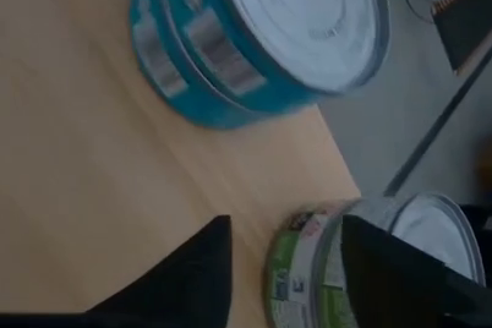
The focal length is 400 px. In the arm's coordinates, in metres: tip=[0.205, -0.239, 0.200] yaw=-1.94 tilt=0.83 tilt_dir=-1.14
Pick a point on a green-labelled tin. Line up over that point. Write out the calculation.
Green-labelled tin: pixel (312, 289)
Where the gripper would land: (175, 234)
Error right in the image: about 0.046 m
Error up in the image: about -0.022 m
Image right, in the arm's axes = (cos(yaw), sin(yaw)) = (cos(-1.94), sin(-1.94)) = (-0.361, -0.933)
Image up, in the arm's axes = (-sin(yaw), cos(yaw)) = (0.933, -0.361)
Move = error right * image right + error up * image up = 0.046 * (-0.361, -0.933) + (-0.022) * (0.933, -0.361) = (-0.037, -0.035) m
Goal = tip + move = (0.205, -0.239) + (-0.037, -0.035) = (0.168, -0.274) m
Distance to move = sqrt((-0.037)^2 + (-0.035)^2) = 0.051 m
Lined up already (within 0.02 m)? 0.051 >= 0.02, so no
